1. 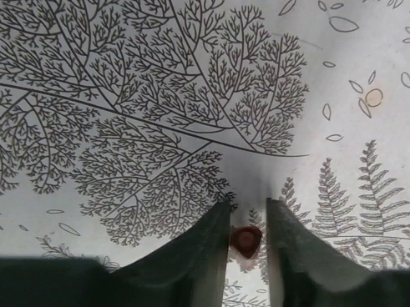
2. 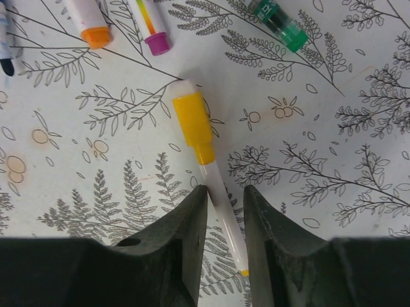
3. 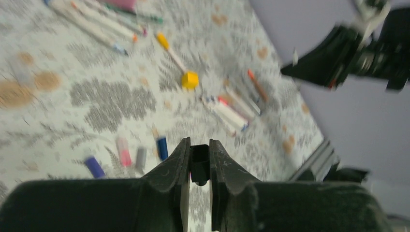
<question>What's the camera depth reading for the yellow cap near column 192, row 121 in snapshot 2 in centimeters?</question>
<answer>Around 13.3cm.</answer>
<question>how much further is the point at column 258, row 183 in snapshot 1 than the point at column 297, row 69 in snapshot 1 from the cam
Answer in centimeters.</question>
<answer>By about 2.1cm.</answer>
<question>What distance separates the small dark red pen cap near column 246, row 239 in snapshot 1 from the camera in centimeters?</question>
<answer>Roughly 15.1cm from the viewpoint.</answer>
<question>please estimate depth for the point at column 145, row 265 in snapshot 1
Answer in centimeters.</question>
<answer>Estimated at 8.4cm.</answer>
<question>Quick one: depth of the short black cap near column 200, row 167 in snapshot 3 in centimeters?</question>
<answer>12.3cm, roughly.</answer>
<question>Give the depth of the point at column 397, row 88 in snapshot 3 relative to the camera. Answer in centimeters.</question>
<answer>Depth: 36.1cm.</answer>
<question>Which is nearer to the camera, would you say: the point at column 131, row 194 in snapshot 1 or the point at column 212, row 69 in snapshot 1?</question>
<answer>It's the point at column 212, row 69 in snapshot 1.</answer>
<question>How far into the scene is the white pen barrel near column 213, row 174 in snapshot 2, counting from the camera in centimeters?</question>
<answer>Depth: 14.6cm.</answer>
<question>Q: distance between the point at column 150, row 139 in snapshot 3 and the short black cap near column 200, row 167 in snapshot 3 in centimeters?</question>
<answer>Best guess: 23.4cm.</answer>
